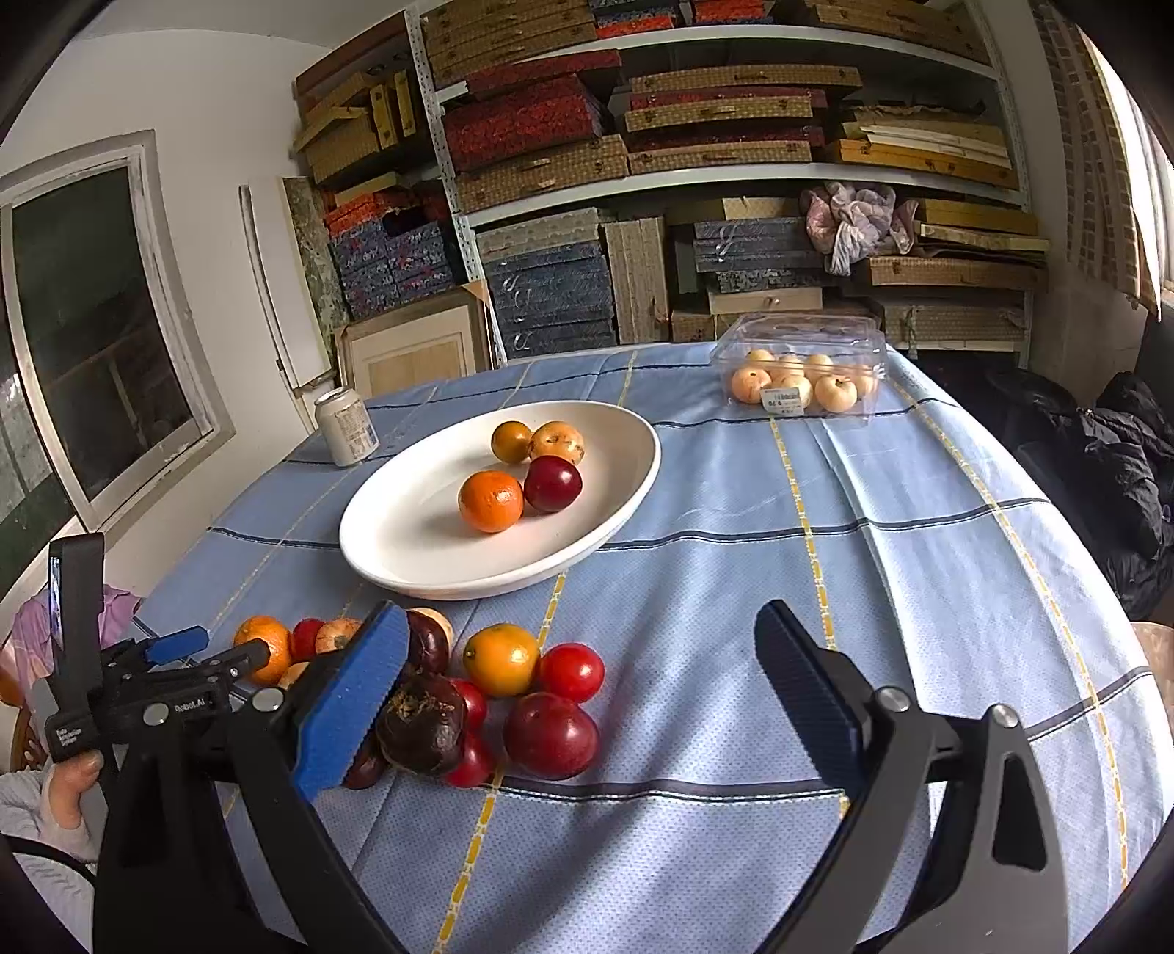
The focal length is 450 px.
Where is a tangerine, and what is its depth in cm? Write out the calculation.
Position in the image: (491, 494)
Edges: (458, 501), (523, 501)
Size in the image = 523 − 458 = 65 px
Actual size ≈ 4.5 cm
Depth = focal length × actual size ÷ size in the image = 450 × 4.5 ÷ 65 = 31.2 cm
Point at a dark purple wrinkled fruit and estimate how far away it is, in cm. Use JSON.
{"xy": [422, 720], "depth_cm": 15.6}
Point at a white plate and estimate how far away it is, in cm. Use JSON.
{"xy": [405, 534], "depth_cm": 34.3}
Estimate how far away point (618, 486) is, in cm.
33.6
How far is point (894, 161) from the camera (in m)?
0.764
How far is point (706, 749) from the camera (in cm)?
16.6
